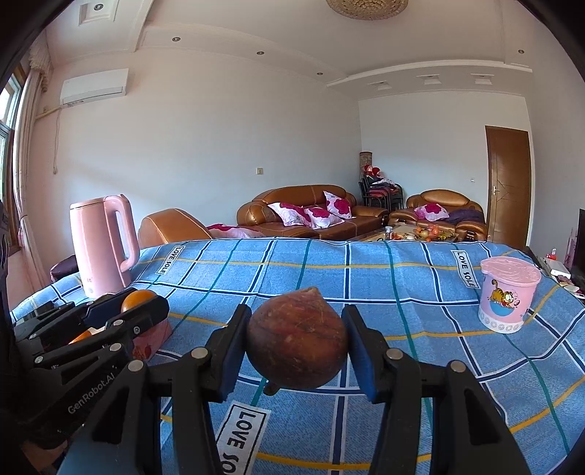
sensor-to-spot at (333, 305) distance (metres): 0.32
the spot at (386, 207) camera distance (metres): 3.61
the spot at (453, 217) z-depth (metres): 2.64
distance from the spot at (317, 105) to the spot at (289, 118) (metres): 0.75
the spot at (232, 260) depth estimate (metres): 0.44
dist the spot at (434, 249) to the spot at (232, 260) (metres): 0.40
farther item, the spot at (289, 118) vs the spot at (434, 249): spot at (289, 118)
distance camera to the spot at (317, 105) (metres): 3.23
